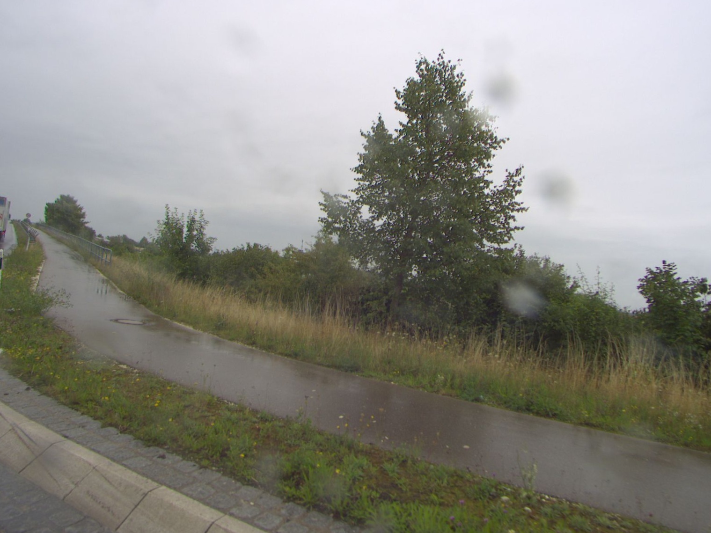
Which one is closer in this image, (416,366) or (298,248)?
(416,366)

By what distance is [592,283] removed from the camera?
1085 centimetres

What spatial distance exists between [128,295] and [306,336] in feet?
25.6

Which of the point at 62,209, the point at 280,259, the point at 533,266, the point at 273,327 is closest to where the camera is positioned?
the point at 273,327

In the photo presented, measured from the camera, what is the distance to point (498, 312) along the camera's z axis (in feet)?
45.6

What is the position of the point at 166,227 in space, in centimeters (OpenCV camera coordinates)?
(-933, -185, 2284)

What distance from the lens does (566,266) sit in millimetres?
12251

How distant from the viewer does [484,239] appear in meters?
10.7

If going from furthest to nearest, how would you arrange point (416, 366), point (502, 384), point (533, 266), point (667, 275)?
point (533, 266) > point (667, 275) > point (416, 366) > point (502, 384)

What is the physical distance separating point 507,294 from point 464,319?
154 centimetres

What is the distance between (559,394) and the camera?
640 cm

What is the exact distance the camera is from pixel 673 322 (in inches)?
374

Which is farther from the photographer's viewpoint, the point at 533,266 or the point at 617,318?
the point at 533,266

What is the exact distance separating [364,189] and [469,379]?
564 centimetres

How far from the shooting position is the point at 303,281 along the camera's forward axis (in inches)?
613

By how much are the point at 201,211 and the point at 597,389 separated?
66.2ft

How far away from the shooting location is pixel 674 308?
9.51m

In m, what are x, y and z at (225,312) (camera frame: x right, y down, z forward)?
(-2.75, 0.94, 9.72)

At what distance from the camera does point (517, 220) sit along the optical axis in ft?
33.9

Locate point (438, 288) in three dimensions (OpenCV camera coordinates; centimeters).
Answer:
(185, 47, 1027)

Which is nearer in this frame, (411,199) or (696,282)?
(411,199)

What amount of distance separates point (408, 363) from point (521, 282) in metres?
8.35

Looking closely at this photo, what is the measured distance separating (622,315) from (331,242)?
9.88m
